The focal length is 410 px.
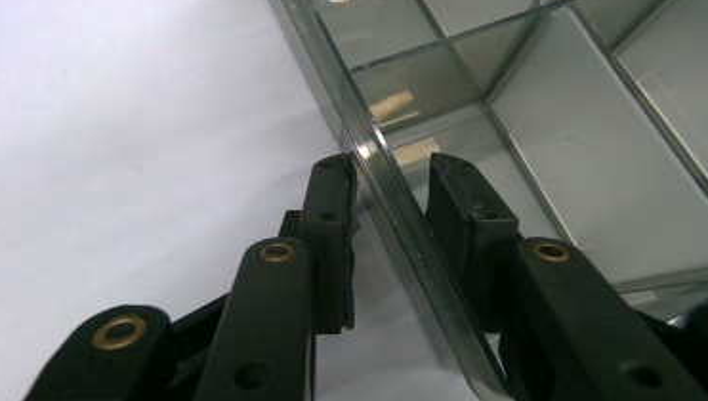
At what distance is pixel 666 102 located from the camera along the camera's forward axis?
12.0 centimetres

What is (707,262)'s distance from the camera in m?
0.074

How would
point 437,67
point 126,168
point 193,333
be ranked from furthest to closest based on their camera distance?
point 126,168 → point 437,67 → point 193,333

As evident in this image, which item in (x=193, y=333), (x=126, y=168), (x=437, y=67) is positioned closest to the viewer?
(x=193, y=333)

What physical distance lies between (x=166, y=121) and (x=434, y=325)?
9.1 cm

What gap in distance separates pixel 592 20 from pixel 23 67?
156 millimetres

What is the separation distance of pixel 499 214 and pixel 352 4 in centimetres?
9.5

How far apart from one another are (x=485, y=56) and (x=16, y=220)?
0.402 feet

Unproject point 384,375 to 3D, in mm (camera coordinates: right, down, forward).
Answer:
(7, 42, 99)

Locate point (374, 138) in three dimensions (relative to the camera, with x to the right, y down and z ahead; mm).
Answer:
(4, -11, 73)

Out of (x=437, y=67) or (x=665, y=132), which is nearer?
(x=437, y=67)

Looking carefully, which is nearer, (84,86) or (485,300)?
(485,300)

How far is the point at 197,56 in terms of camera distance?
0.124 m

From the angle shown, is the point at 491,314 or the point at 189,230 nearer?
the point at 491,314

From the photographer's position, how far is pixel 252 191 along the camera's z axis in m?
0.112

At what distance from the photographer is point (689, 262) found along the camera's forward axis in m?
0.078

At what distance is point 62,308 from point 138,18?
0.086 meters

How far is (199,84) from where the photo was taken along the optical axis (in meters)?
0.121

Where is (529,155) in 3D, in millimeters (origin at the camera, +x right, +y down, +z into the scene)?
(49, -12, 113)

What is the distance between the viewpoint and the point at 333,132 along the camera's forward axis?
0.117 meters

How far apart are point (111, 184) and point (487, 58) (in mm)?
101

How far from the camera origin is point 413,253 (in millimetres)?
72

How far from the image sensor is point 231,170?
0.113 m
